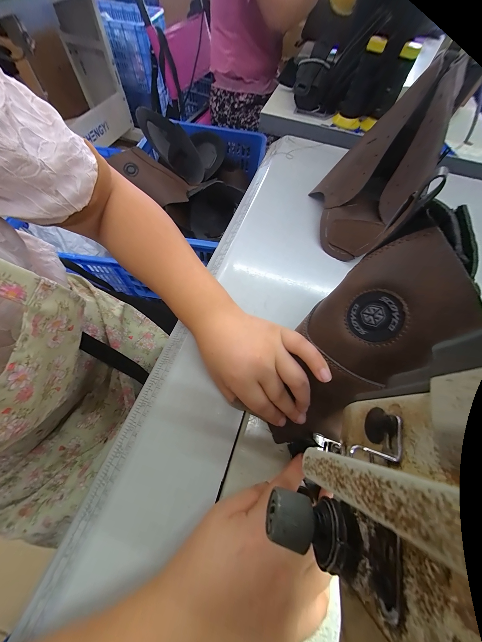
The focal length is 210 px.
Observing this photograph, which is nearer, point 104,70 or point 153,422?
point 153,422

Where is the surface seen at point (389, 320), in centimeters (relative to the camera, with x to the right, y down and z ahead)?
(10.6, 0.0, 15.2)

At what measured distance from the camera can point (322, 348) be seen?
7.22 inches

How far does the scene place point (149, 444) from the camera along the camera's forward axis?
21.6 centimetres

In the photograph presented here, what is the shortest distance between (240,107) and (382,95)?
55.5cm

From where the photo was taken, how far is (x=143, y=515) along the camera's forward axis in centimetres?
18.9

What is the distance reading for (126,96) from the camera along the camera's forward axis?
51.67 inches

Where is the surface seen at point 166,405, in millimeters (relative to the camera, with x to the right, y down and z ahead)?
(-82, 93, 232)

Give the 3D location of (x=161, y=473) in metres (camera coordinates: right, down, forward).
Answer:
(-0.076, 0.147, 0.206)

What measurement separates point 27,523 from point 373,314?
0.487 meters

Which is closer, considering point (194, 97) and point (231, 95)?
point (231, 95)

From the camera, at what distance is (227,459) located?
0.213 metres

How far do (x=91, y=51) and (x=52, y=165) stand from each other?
171.6 cm

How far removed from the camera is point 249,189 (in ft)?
1.348

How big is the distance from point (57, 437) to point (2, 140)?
0.355 meters

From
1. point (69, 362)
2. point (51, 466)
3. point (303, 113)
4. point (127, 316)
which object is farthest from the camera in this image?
point (303, 113)

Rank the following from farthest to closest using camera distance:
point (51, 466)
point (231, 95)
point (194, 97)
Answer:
point (194, 97) > point (231, 95) > point (51, 466)

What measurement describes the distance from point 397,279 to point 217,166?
0.842 m

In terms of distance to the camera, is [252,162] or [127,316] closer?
[127,316]

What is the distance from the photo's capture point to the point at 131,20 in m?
1.131

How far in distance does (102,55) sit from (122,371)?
175.7 centimetres

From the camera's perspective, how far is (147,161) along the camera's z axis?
58.0 cm

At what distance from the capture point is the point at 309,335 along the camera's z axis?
0.195 m
